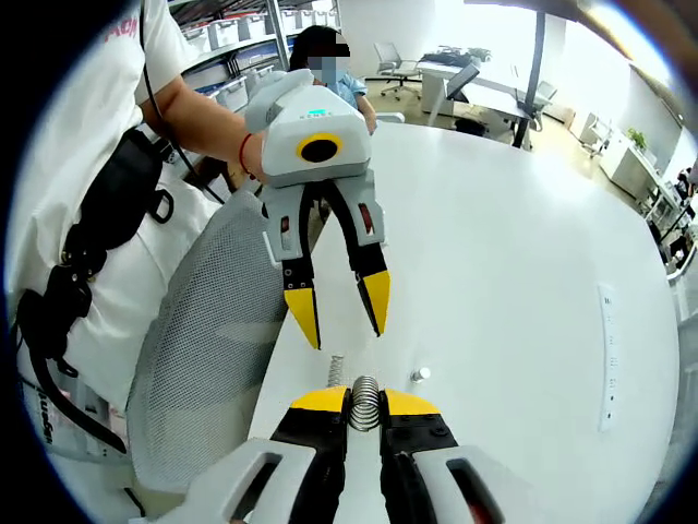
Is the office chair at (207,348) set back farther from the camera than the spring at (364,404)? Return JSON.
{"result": true}
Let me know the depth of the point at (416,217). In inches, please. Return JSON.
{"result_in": 15.0}
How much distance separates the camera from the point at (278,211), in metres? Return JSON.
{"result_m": 0.156}
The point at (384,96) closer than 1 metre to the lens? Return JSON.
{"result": false}
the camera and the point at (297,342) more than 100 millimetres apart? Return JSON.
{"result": true}
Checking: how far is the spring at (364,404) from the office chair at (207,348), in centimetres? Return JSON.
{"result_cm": 25.6}
